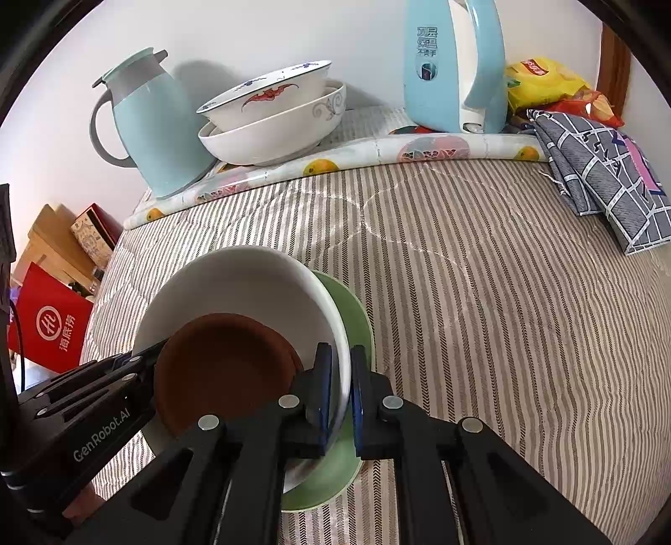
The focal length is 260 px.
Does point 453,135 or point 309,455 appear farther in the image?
point 453,135

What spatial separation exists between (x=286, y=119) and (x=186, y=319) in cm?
19.9

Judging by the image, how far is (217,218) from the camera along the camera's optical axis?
0.873 ft

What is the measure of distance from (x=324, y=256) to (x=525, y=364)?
17.4 cm

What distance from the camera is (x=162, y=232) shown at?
0.930 feet

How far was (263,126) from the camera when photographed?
207mm

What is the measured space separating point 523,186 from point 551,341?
17.0 cm

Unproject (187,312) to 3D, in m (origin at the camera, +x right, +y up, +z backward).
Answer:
(-0.090, -0.015, -0.133)

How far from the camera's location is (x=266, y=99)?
0.202 meters

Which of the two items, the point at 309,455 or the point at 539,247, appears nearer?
the point at 309,455

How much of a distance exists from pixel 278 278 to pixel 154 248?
0.843 ft

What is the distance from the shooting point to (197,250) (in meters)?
0.246

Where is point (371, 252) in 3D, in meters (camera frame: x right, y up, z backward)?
(0.024, 0.027, -0.203)

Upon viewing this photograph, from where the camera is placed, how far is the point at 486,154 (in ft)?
0.742

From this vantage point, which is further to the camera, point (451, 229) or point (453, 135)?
point (453, 135)

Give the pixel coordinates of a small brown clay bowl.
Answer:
(222, 369)

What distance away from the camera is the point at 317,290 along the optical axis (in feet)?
0.353

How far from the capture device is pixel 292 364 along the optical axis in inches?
4.37
